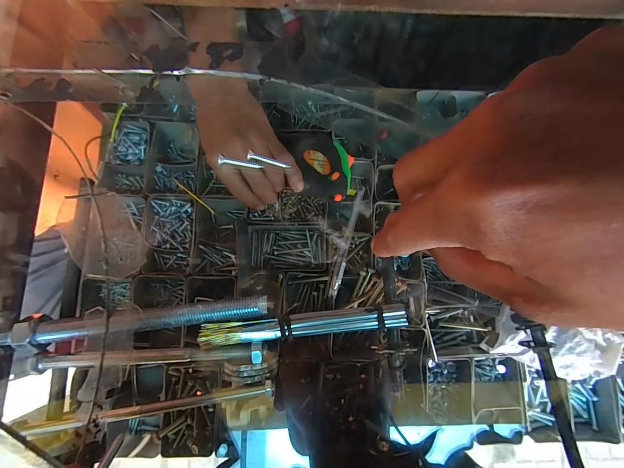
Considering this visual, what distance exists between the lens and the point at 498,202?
83mm

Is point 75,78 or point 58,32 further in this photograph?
point 58,32

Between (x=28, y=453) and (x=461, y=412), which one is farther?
(x=461, y=412)

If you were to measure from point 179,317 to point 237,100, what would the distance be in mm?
220

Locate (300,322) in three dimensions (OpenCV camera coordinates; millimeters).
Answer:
(-9, 65, 216)

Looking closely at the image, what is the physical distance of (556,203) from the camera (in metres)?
0.078

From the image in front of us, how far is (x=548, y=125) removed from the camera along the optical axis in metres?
0.082

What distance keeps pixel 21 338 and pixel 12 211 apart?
0.098 meters

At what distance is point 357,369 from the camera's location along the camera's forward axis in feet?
1.153

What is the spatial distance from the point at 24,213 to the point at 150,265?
14.1 centimetres

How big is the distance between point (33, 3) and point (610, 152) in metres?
0.469

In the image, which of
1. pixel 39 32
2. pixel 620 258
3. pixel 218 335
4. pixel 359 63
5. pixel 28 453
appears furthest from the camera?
pixel 359 63

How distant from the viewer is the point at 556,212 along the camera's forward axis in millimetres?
78

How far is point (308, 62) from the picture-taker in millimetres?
1083

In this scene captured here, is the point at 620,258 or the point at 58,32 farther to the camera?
the point at 58,32

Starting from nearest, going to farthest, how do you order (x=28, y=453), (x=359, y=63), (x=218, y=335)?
(x=28, y=453) < (x=218, y=335) < (x=359, y=63)

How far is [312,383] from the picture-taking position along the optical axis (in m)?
0.357

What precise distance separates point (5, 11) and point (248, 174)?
21.8 centimetres

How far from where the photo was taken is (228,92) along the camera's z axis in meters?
0.309

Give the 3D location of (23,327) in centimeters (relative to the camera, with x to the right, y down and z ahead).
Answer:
(-19.8, 6.4, 20.3)

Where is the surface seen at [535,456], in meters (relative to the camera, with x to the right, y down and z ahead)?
(0.900, 0.894, 1.191)

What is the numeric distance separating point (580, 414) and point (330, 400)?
0.318 m

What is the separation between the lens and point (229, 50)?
22.9cm
